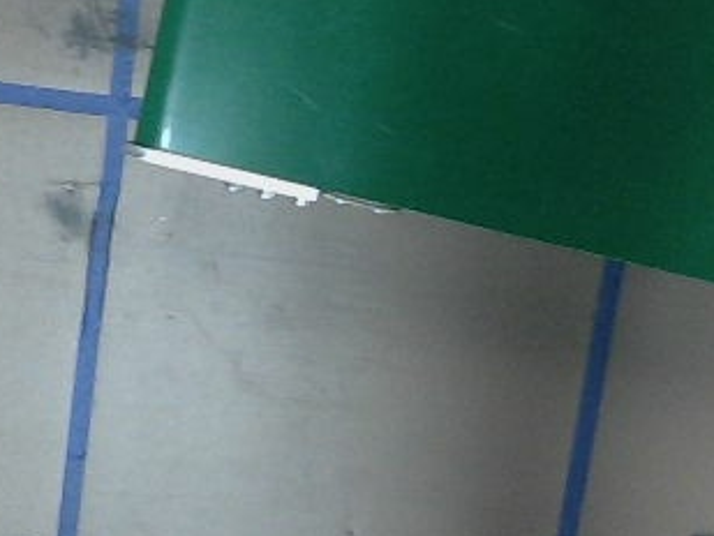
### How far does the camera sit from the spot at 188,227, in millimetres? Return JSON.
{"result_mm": 508}

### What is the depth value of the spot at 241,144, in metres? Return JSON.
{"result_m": 0.429}

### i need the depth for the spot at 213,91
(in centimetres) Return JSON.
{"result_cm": 42.5}

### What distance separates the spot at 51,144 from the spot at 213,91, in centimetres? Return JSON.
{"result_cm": 11.4}

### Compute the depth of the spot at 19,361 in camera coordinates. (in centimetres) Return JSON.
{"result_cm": 51.7}

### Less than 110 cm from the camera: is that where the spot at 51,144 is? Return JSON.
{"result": true}

